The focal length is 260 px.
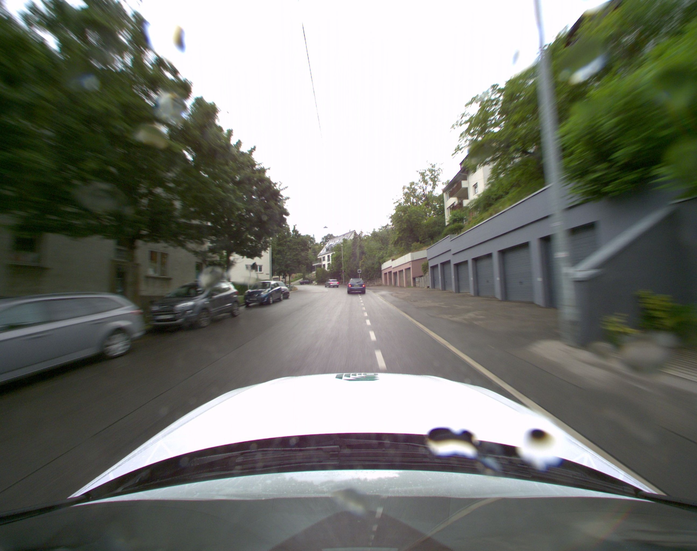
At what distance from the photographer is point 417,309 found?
36.7 feet

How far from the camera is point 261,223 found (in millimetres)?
16636

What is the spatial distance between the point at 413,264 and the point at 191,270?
23247 mm

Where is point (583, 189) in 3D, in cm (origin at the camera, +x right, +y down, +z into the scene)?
(625, -225, 708)

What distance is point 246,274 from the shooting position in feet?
142

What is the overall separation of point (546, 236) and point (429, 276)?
50.7ft

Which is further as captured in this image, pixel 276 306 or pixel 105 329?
pixel 276 306

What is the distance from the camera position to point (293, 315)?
10.1 m

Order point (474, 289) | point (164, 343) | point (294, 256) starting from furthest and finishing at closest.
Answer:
point (294, 256) > point (474, 289) > point (164, 343)

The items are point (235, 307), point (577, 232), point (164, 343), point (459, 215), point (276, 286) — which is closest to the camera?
point (164, 343)

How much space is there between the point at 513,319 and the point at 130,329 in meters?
9.96

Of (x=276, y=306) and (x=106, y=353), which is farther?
(x=276, y=306)

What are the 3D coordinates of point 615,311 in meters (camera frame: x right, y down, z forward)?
(5.34, 0.75, 5.32)

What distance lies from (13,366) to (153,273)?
43.5ft

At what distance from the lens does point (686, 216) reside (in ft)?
17.9

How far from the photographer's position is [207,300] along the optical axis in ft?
31.6

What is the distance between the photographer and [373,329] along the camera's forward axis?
7508 millimetres

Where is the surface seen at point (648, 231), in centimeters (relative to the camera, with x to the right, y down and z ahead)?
(634, -90, 560)

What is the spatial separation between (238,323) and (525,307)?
34.7 feet

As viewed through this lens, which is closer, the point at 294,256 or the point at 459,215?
the point at 459,215

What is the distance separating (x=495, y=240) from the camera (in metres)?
13.4

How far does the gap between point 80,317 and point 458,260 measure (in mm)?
18376

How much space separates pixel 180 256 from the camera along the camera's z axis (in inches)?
699
